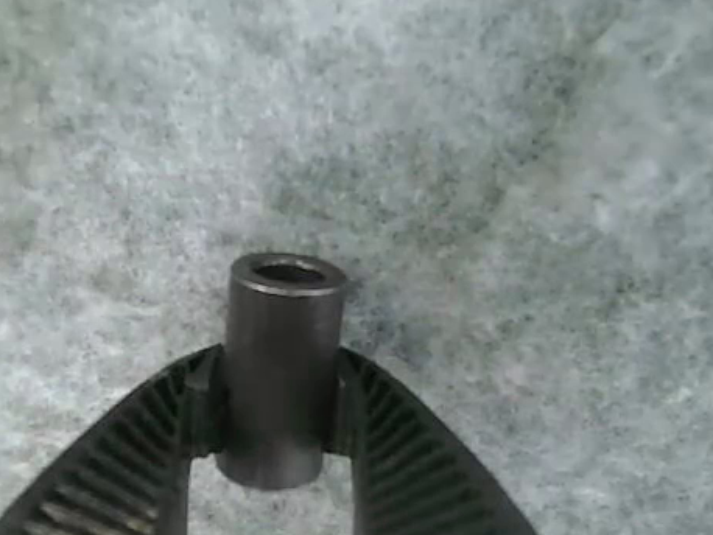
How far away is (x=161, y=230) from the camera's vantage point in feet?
0.404

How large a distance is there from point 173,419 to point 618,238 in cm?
8.2

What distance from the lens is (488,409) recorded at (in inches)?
5.30

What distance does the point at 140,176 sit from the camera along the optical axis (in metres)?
0.120

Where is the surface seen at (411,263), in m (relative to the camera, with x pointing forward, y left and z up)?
(0.127, -0.010, 0.001)

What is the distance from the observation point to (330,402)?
116 millimetres

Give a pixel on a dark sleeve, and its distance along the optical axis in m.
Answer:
[280,347], 0.107 m

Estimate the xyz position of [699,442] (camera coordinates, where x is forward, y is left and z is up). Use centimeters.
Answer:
(14.0, -6.6, -3.4)

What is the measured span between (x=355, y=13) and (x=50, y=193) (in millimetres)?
61

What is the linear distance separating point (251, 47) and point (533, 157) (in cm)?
5.2

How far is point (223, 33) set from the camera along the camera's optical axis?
0.115m

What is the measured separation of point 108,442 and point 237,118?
56 mm

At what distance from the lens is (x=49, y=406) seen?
0.427ft

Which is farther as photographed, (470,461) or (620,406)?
(620,406)

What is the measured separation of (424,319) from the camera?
0.425ft

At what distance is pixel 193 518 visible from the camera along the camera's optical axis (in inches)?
5.43

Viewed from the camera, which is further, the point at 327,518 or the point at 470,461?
the point at 327,518
